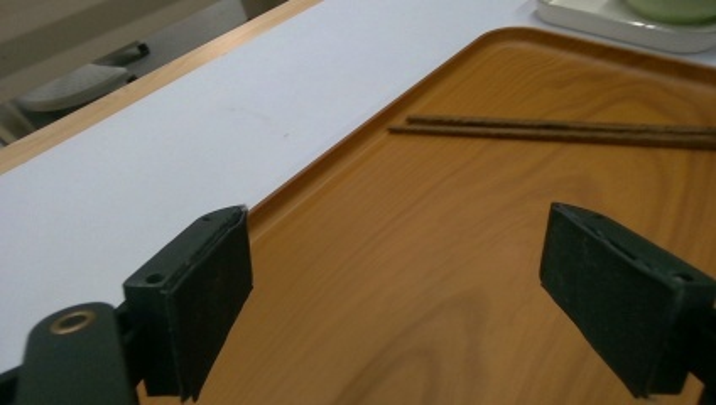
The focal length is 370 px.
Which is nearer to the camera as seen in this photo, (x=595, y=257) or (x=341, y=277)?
(x=595, y=257)

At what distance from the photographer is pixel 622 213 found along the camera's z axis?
0.189 metres

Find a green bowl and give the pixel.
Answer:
(676,9)

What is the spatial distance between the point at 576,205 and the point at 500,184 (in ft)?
0.132

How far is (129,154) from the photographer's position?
0.294 meters

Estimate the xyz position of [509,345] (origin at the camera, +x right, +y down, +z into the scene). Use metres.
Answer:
(0.065, 0.061, 0.157)

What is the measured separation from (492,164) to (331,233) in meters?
0.106

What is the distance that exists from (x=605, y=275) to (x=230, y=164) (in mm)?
243

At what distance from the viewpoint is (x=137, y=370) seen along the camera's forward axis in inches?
2.52

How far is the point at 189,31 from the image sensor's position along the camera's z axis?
193.7cm

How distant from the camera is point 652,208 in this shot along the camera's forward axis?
188 mm

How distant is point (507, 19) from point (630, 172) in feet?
0.668

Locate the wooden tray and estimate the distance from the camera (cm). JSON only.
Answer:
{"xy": [406, 279], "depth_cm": 18.4}

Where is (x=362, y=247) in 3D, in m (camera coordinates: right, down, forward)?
(0.002, 0.024, 0.200)

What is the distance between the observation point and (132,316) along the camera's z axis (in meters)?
0.063

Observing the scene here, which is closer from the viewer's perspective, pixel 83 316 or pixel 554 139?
pixel 83 316

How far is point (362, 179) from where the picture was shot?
23.2cm

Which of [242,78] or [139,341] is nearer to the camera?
[139,341]

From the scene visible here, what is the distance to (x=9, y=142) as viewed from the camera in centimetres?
106.8

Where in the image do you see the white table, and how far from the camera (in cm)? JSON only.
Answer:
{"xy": [186, 127], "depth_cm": 30.5}

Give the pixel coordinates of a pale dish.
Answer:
(627, 16)
